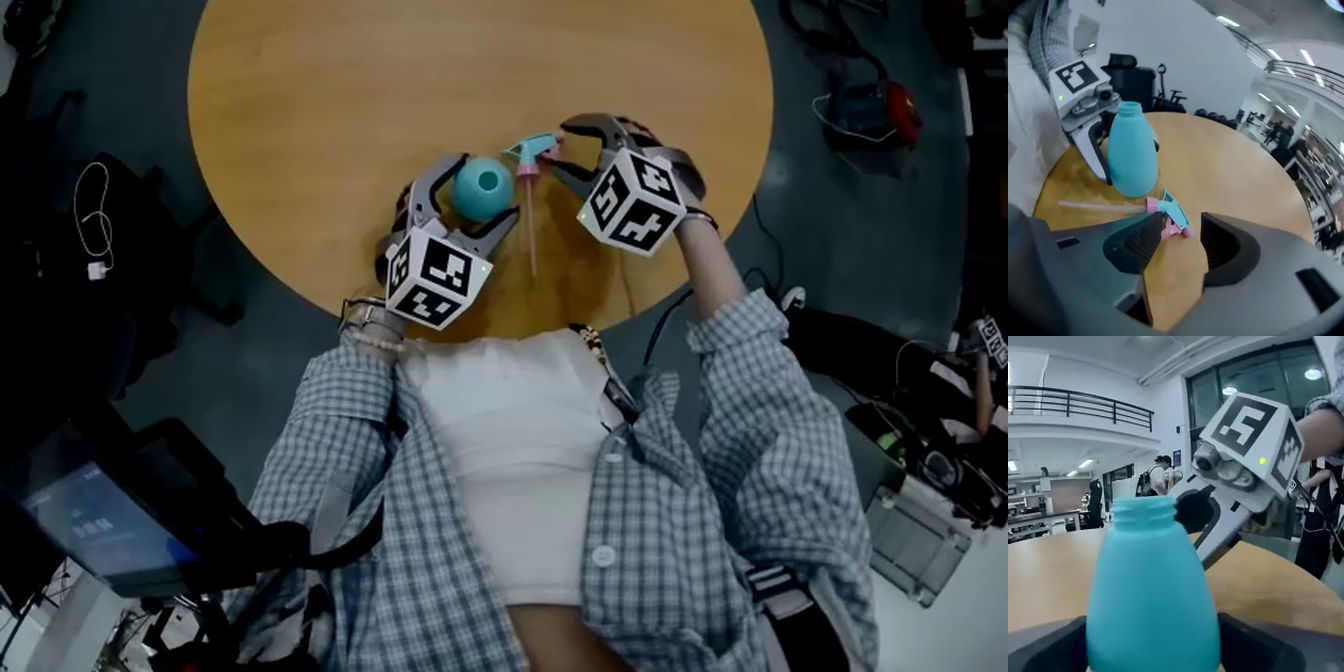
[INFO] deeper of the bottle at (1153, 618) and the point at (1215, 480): The point at (1215, 480)
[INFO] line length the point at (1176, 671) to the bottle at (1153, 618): 0.031m
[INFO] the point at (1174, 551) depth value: 0.069m
